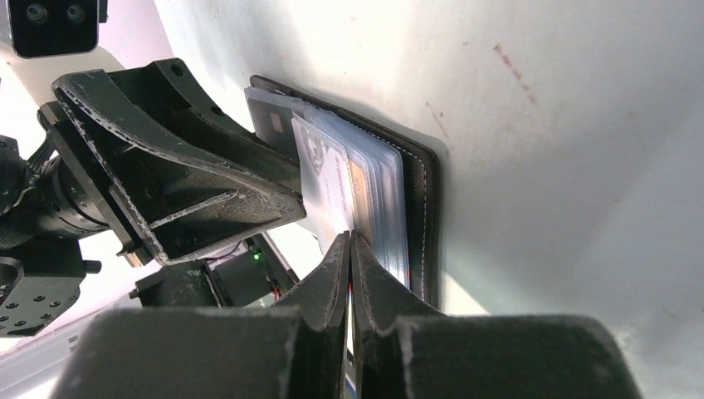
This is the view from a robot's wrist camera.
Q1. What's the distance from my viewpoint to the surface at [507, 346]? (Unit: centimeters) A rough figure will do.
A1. 3 centimeters

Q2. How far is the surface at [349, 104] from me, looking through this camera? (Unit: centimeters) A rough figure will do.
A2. 14 centimeters

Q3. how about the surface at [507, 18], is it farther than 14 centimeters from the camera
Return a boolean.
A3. False

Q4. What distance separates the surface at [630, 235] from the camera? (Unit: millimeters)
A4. 70 millimeters

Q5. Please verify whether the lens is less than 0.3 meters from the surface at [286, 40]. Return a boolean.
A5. True

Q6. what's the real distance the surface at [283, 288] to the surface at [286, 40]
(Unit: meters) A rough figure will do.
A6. 0.31 meters

